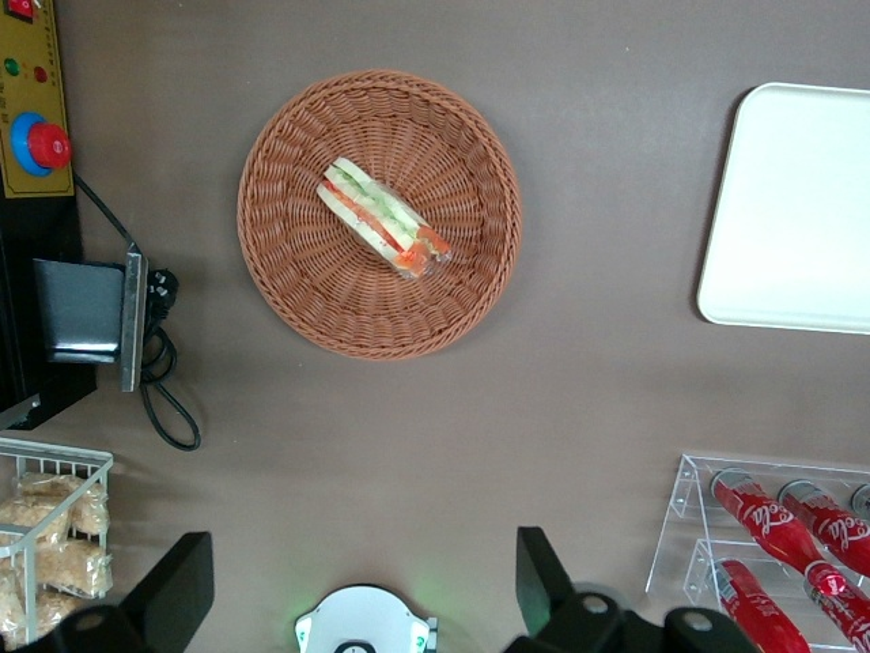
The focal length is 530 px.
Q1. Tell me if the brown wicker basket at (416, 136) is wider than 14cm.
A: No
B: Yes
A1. B

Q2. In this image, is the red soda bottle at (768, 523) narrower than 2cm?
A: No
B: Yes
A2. A

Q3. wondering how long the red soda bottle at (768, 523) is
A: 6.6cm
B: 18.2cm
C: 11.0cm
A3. B

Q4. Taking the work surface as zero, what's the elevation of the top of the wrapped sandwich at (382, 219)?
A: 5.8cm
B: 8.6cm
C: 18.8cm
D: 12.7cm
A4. D

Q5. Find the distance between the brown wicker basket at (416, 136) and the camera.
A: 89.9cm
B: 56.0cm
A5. B

